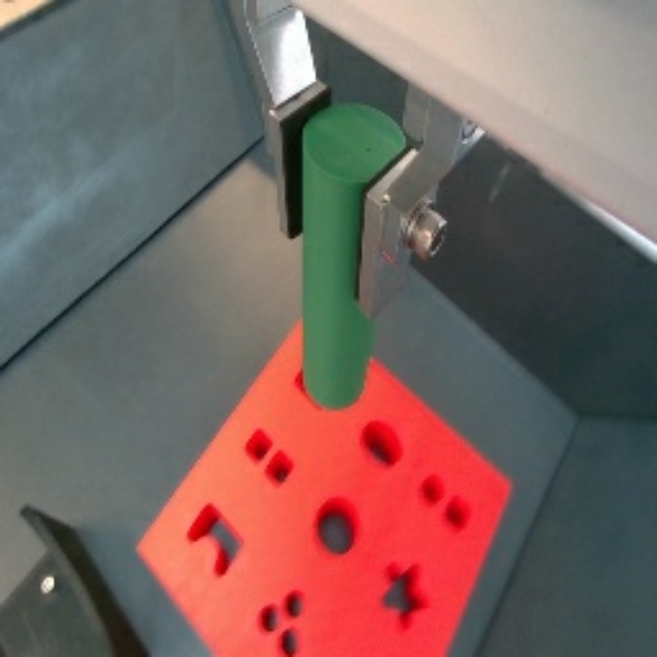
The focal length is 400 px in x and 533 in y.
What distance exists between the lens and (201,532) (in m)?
0.356

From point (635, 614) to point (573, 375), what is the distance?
176 millimetres

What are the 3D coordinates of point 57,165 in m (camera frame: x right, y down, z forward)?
(-0.298, -0.138, 0.449)

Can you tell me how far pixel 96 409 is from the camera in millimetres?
420

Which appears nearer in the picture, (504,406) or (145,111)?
(504,406)

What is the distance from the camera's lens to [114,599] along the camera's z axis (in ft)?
1.149

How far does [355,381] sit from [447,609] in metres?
0.211

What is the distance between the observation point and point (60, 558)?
0.313m

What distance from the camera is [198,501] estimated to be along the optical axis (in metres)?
0.340

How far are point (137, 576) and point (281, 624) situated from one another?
0.482 ft

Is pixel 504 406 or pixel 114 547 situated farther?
pixel 504 406

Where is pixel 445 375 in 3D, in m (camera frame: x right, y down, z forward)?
(0.139, 0.040, 0.448)

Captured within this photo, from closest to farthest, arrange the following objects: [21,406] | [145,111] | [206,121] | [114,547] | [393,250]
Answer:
1. [393,250]
2. [114,547]
3. [21,406]
4. [145,111]
5. [206,121]

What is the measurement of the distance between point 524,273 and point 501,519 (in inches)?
7.42

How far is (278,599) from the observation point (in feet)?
1.029

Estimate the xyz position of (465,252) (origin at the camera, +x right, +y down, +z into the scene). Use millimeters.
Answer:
(163, -64, 449)

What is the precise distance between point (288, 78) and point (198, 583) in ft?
0.969

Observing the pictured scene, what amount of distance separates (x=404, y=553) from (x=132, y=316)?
352mm

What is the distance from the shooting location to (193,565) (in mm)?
321

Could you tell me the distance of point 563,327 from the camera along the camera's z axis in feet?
1.334

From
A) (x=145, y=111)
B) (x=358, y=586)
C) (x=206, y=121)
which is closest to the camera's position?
(x=358, y=586)

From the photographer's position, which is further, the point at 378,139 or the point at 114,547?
the point at 114,547

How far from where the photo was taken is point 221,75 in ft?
1.796
